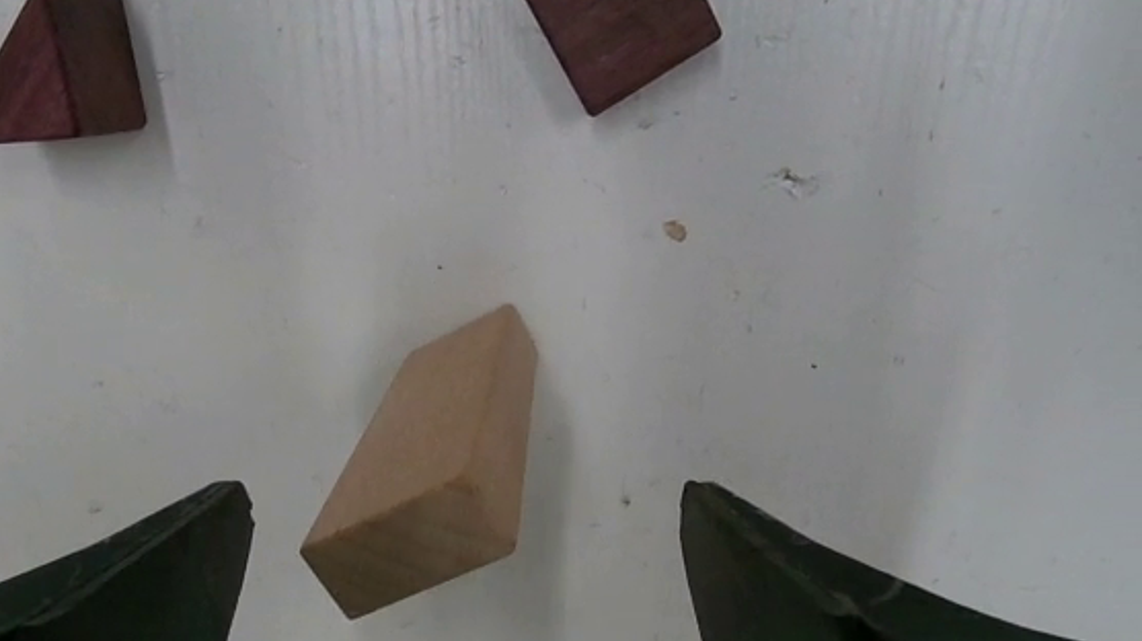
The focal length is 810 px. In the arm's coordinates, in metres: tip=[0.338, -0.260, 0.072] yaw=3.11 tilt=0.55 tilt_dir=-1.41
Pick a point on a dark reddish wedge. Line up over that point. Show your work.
Dark reddish wedge: at (50, 64)
Where the gripper would land: (459, 499)
Offset right in the image ≈ -0.080 m
Offset up in the image ≈ 0.077 m
Image right, in the arm's axes = (cos(yaw), sin(yaw)) = (cos(3.11), sin(3.11)) = (-1.000, 0.032)
Image up, in the arm's axes = (-sin(yaw), cos(yaw)) = (-0.032, -1.000)
Move = offset right * image right + offset up * image up = -0.080 * (-1.000, 0.032) + 0.077 * (-0.032, -1.000) = (0.078, -0.080) m
Target = tip + move = (0.338, -0.260) + (0.078, -0.080) = (0.416, -0.340) m
Distance to move = sqrt(0.078^2 + (-0.080)^2) = 0.112 m
Lined up to begin with (within 0.02 m)? 0.112 >= 0.02, so no
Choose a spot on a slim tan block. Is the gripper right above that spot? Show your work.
Slim tan block: at (426, 465)
Where the gripper would land: (459, 499)
Offset right in the image ≈ -0.002 m
Offset up in the image ≈ 0.017 m
Image right, in the arm's axes = (cos(yaw), sin(yaw)) = (cos(3.11), sin(3.11)) = (-1.000, 0.032)
Image up, in the arm's axes = (-sin(yaw), cos(yaw)) = (-0.032, -1.000)
Move = offset right * image right + offset up * image up = -0.002 * (-1.000, 0.032) + 0.017 * (-0.032, -1.000) = (0.001, -0.017) m
Target = tip + move = (0.338, -0.260) + (0.001, -0.017) = (0.339, -0.277) m
Distance to move = sqrt(0.001^2 + (-0.017)^2) = 0.017 m
Lined up (within 0.02 m)? 0.017 < 0.02, so yes
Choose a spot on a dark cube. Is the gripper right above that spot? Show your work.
Dark cube: at (619, 7)
Where the gripper would land: (459, 499)
Offset right in the image ≈ 0.027 m
Offset up in the image ≈ 0.087 m
Image right, in the arm's axes = (cos(yaw), sin(yaw)) = (cos(3.11), sin(3.11)) = (-1.000, 0.032)
Image up, in the arm's axes = (-sin(yaw), cos(yaw)) = (-0.032, -1.000)
Move = offset right * image right + offset up * image up = 0.027 * (-1.000, 0.032) + 0.087 * (-0.032, -1.000) = (-0.030, -0.086) m
Target = tip + move = (0.338, -0.260) + (-0.030, -0.086) = (0.308, -0.346) m
Distance to move = sqrt((-0.030)^2 + (-0.086)^2) = 0.091 m
Lined up (within 0.02 m)? 0.091 >= 0.02, so no
